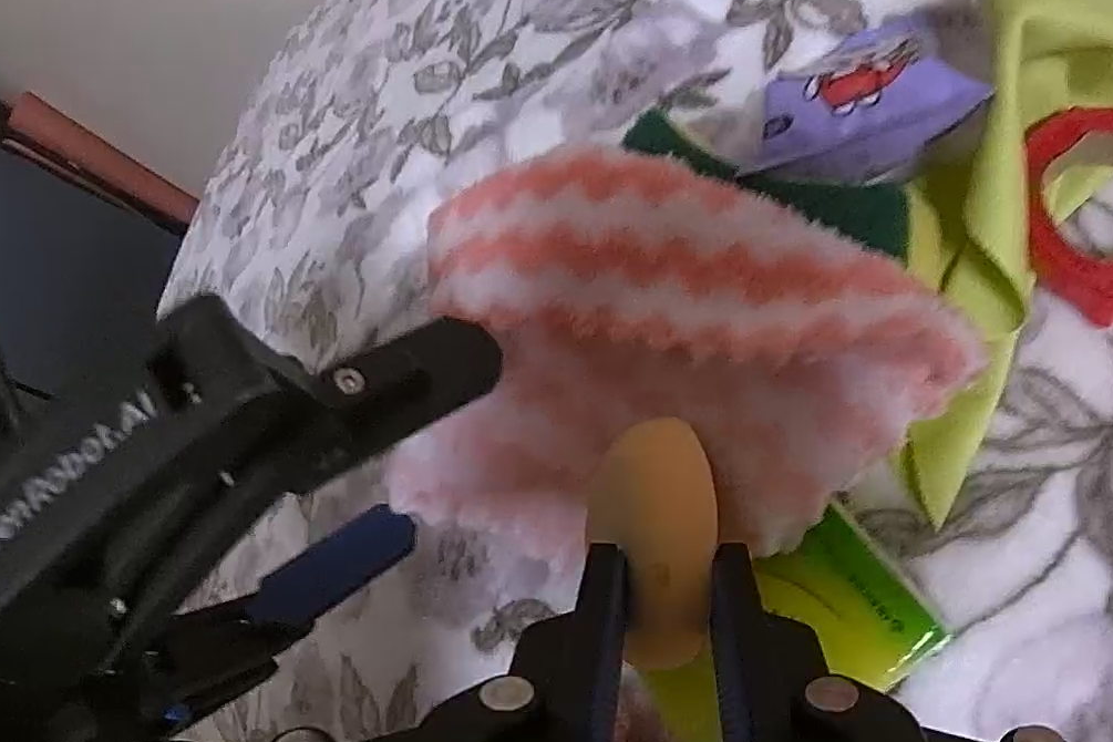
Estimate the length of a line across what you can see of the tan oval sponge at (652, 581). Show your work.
True size ≈ 4.8 cm
Opposite edges: (652, 420), (652, 669)
Size in the image = 669 - 420 = 249 px
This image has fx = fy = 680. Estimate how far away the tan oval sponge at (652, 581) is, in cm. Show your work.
Depth = focal length × true size / size in the image = 680 × 4.8 / 249 = 13.1 cm
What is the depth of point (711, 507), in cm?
12.4
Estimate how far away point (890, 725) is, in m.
0.07
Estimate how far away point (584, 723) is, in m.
0.08
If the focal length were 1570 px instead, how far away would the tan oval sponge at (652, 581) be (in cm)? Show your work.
Depth = focal length × true size / size in the image = 1570 × 4.8 / 249 = 30.3 cm
